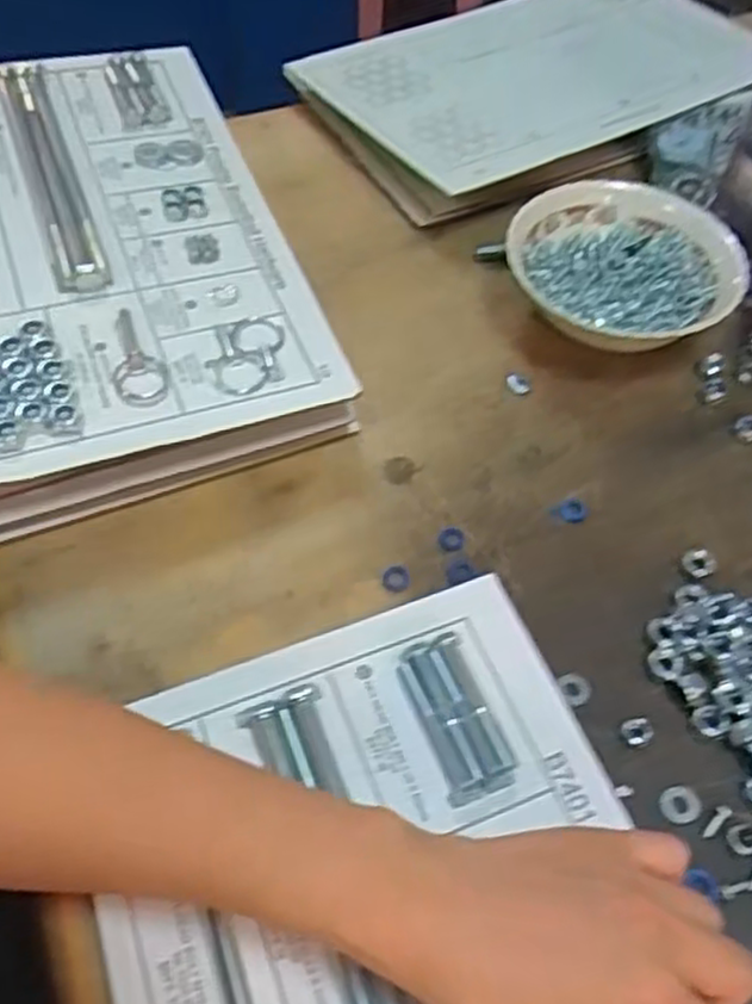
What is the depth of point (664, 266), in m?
0.541
